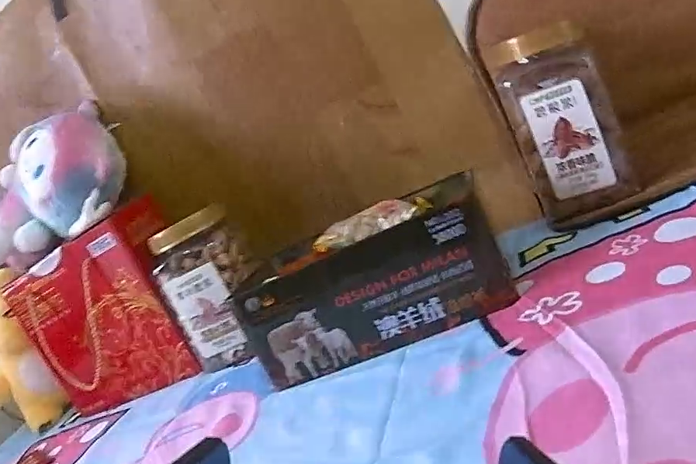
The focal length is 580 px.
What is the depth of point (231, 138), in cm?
61.3
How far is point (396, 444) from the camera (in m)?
0.299
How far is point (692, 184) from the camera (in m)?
0.401
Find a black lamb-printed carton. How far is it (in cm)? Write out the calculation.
Position in the image: (314, 311)
Edge pixels: (248, 337), (493, 235)
Size in pixels = √((493 - 248)² + (337 - 235)²) = 265 px
Physical size ≈ 19.2 cm
Depth = focal length · physical size / size in pixels = 580 · 19.2 / 265 = 42.0 cm
